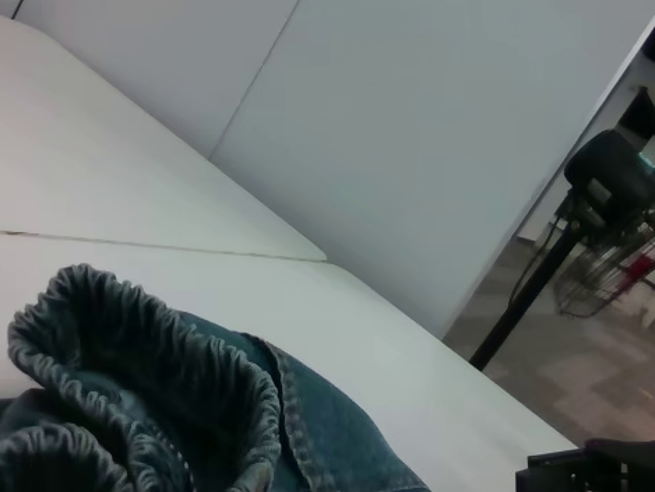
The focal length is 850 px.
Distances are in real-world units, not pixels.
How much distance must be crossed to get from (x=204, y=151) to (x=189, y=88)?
9.0 cm

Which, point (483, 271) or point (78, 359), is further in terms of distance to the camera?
point (483, 271)

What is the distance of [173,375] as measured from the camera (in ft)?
1.07

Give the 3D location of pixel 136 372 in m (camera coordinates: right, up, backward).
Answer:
(-0.073, -0.048, -0.328)

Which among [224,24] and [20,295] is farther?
[224,24]

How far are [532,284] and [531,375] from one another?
145.4 centimetres

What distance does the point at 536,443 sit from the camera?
794mm

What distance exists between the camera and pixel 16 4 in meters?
1.23

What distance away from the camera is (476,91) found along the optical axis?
0.99 m

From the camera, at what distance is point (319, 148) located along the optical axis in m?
1.08

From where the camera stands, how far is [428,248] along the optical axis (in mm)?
1009

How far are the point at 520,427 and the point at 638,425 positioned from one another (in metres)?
2.90

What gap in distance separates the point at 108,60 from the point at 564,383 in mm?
2636

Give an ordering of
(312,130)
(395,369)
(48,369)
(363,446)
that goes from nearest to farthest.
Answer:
(48,369) → (363,446) → (395,369) → (312,130)

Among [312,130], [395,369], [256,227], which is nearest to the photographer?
[395,369]

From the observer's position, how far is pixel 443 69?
3.319 feet

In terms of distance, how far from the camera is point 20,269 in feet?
1.74

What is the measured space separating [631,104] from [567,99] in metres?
3.14

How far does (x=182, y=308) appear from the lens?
615 mm

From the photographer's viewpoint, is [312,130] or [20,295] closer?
[20,295]

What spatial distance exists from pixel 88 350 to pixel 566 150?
2.424ft

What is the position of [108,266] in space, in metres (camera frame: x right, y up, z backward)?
(-0.157, -0.014, -0.610)

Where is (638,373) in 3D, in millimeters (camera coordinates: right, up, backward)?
(1329, -545, -3686)
